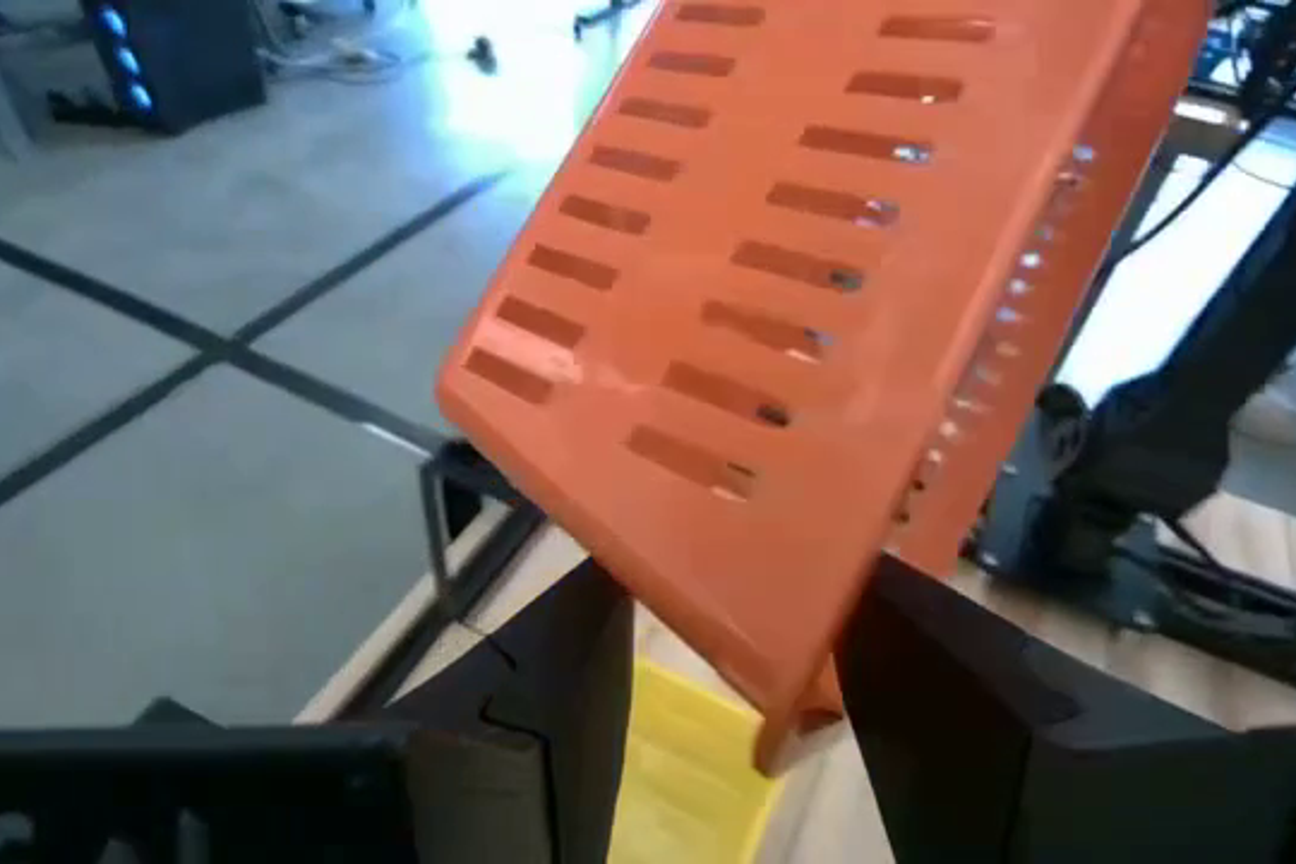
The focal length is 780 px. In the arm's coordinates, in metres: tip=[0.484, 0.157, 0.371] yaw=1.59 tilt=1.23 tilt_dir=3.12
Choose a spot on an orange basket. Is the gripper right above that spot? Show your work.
Orange basket: pixel (754, 356)
Where the gripper would land: (729, 575)
Gap right in the picture ≈ -0.002 m
Gap up in the picture ≈ 0.008 m
Picture right, in the arm's axes = (cos(yaw), sin(yaw)) = (cos(1.59), sin(1.59)) = (-0.019, 1.000)
Picture up, in the arm's axes = (-sin(yaw), cos(yaw)) = (-1.000, -0.019)
Move = gap right × picture right + gap up × picture up = -0.002 × (-0.019, 1.000) + 0.008 × (-1.000, -0.019) = (-0.008, -0.002) m
Goal = tip + move = (0.484, 0.157) + (-0.008, -0.002) = (0.476, 0.155) m
Distance to move = √((-0.008)² + (-0.002)²) = 0.008 m
Lined up (within 0.02 m)? 0.008 < 0.02, so yes
